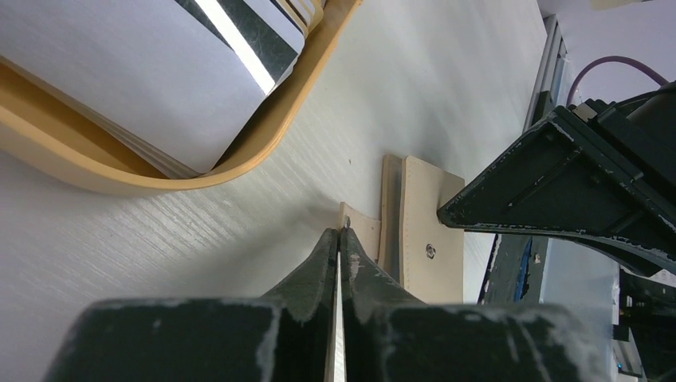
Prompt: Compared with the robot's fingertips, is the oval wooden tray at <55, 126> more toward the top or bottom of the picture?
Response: top

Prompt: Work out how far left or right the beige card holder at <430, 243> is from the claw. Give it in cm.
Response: right by 5.3

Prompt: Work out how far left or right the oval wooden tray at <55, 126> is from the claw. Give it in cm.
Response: left by 7.9

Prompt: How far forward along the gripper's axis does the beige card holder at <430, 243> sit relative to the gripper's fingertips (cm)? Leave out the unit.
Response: 2.4

